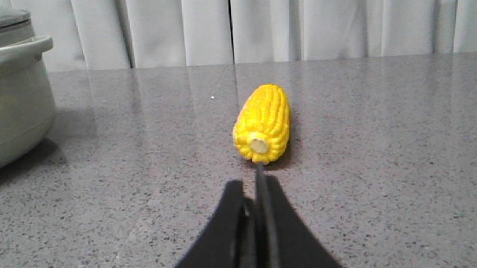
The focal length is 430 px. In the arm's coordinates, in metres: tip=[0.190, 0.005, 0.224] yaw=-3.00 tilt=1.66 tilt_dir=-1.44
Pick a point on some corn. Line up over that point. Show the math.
Corn: pixel (261, 128)
Where the gripper would land: below the picture
Error right in the picture ~ 0.002 m
Error up in the picture ~ 0.250 m
Picture right, in the arm's axes = (cos(yaw), sin(yaw)) = (cos(-3.00), sin(-3.00)) = (-0.990, -0.141)
Picture up, in the arm's axes = (-sin(yaw), cos(yaw)) = (0.141, -0.990)
Move = error right * picture right + error up * picture up = 0.002 * (-0.990, -0.141) + 0.250 * (0.141, -0.990) = (0.033, -0.248) m
Goal = tip + move = (0.190, 0.005) + (0.033, -0.248) = (0.223, -0.243) m
Length of the move = sqrt(0.033**2 + (-0.248)**2) = 0.250 m
Already lined up (within 0.02 m)? 0.250 >= 0.02, so no
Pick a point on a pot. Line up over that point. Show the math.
Pot: pixel (11, 96)
Where the gripper would land: below the picture
Error right in the picture ~ -0.225 m
Error up in the picture ~ 0.278 m
Picture right, in the arm's axes = (cos(yaw), sin(yaw)) = (cos(-3.00), sin(-3.00)) = (-0.990, -0.141)
Picture up, in the arm's axes = (-sin(yaw), cos(yaw)) = (0.141, -0.990)
Move = error right * picture right + error up * picture up = -0.225 * (-0.990, -0.141) + 0.278 * (0.141, -0.990) = (0.262, -0.243) m
Goal = tip + move = (0.190, 0.005) + (0.262, -0.243) = (0.452, -0.238) m
Length of the move = sqrt(0.262**2 + (-0.243)**2) = 0.357 m
Already lined up (within 0.02 m)? 0.357 >= 0.02, so no
